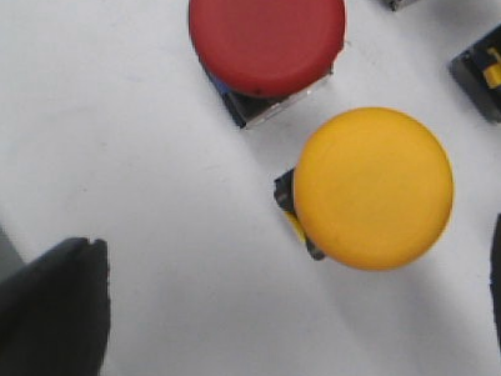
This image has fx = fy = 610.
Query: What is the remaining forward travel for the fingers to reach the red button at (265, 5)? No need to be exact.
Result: 2 in
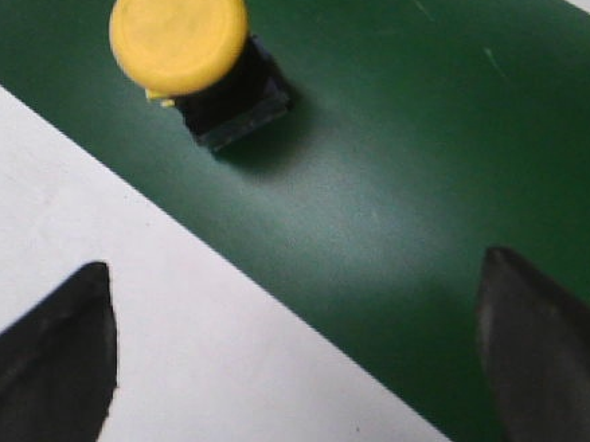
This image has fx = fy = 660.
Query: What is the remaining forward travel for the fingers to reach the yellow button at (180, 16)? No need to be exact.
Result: 3 in
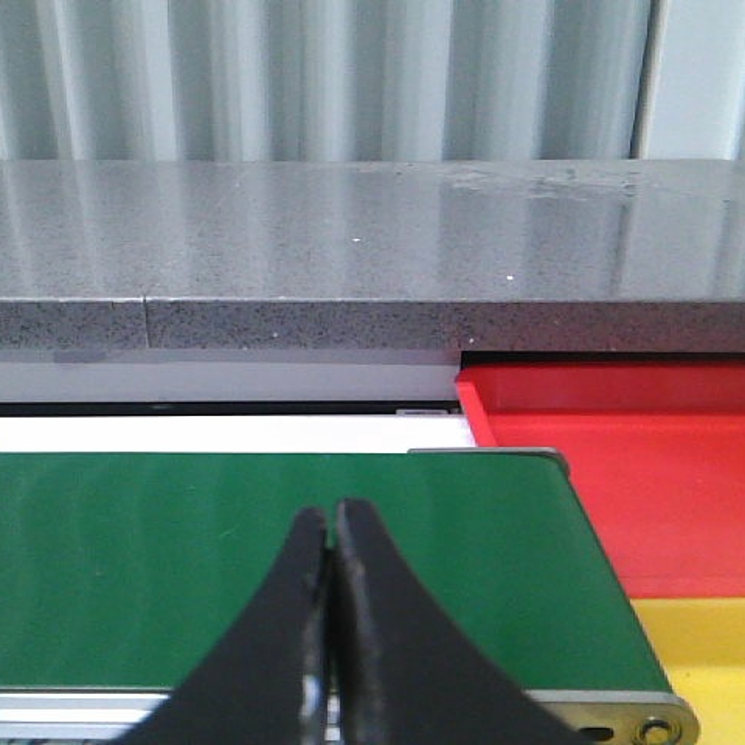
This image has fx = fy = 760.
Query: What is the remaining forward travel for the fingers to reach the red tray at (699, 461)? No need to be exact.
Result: 13 in
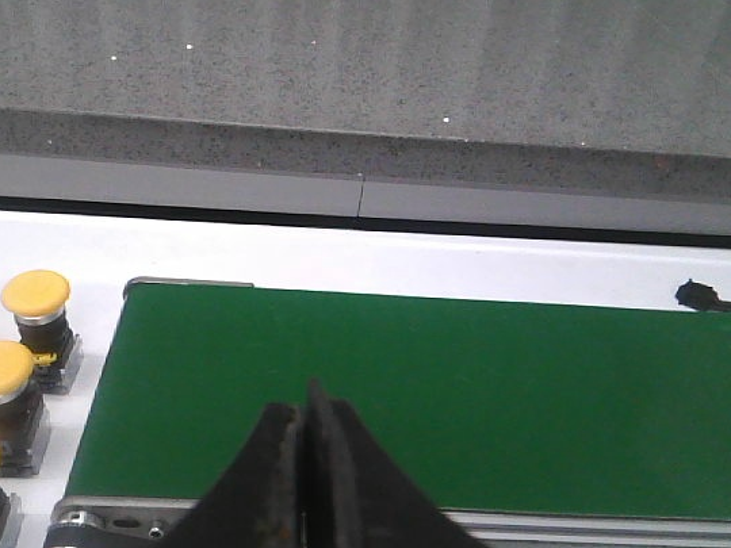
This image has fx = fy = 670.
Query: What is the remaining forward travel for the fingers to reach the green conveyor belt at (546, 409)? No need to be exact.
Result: 9 in
